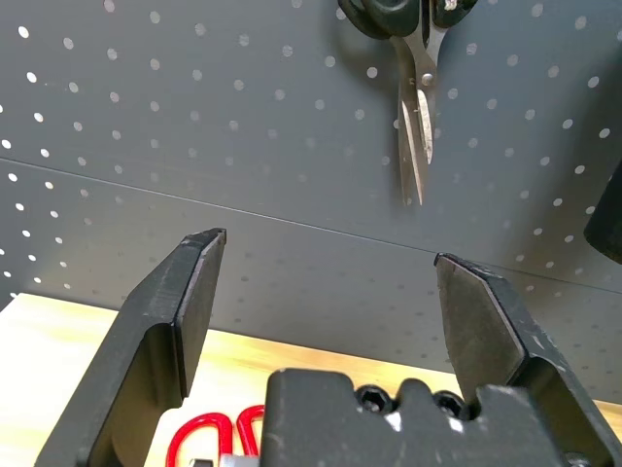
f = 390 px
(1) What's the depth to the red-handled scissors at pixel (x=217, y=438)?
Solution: Depth: 254 millimeters.
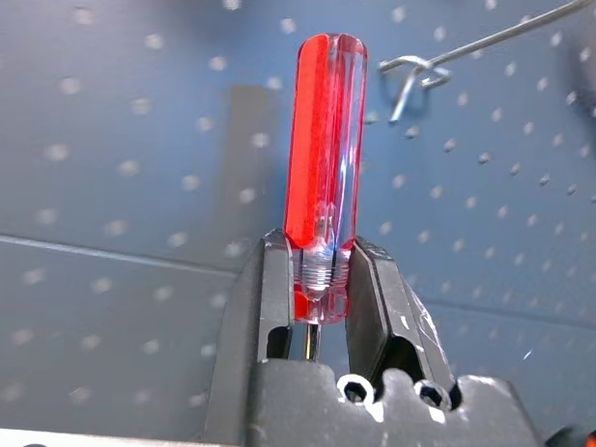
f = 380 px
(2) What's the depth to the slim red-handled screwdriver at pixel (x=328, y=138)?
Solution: Depth: 113 millimeters.
